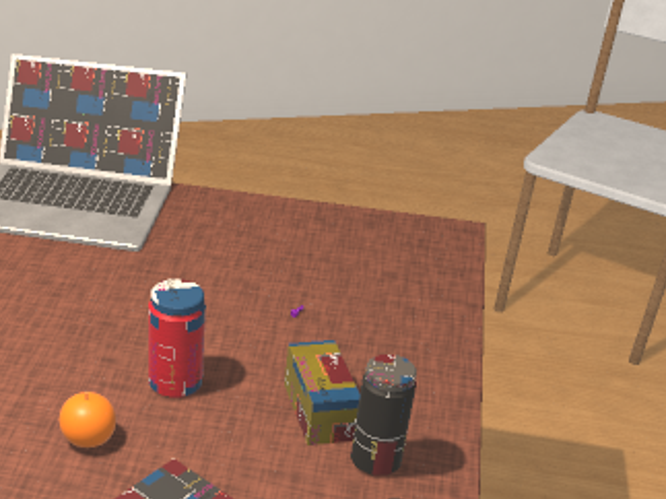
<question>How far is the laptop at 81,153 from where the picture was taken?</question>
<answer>1.96 m</answer>
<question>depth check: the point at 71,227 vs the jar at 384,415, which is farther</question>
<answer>the point at 71,227</answer>
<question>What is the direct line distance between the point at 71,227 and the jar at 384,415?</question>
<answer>0.71 m</answer>
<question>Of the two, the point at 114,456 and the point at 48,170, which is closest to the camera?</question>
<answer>the point at 114,456</answer>
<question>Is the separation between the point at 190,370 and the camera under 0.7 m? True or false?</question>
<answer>false</answer>
